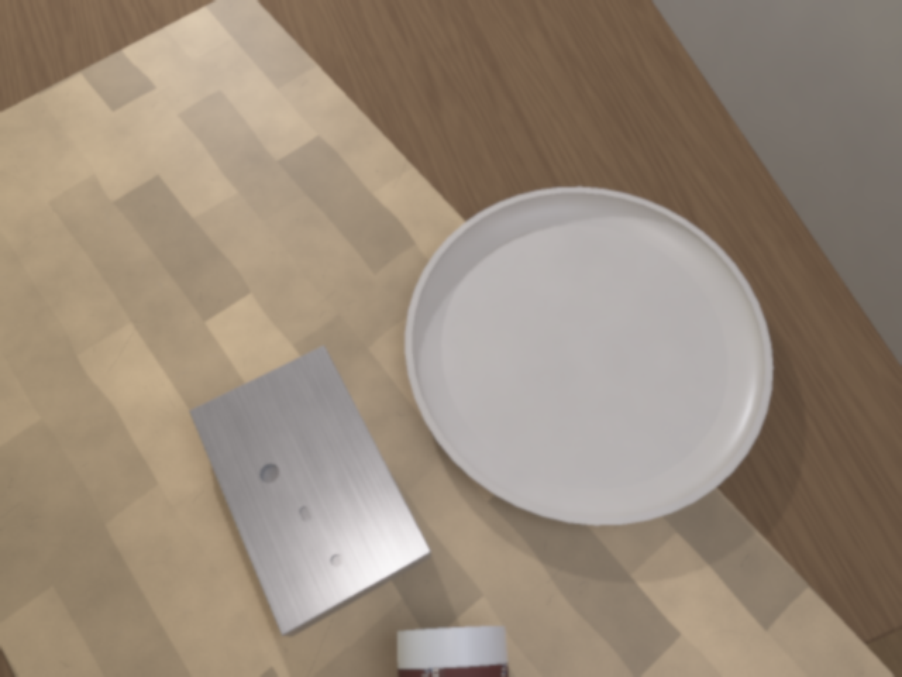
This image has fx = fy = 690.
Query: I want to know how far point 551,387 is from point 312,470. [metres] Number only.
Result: 0.137
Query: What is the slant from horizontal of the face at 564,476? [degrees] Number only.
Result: 0
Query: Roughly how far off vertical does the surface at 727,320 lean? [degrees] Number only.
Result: 68
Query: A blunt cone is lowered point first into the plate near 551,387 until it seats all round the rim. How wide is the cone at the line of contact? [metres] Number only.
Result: 0.195
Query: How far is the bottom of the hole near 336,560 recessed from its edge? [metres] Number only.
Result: 0.004
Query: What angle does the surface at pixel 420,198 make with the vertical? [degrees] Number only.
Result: 90
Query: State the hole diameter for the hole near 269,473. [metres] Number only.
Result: 0.010
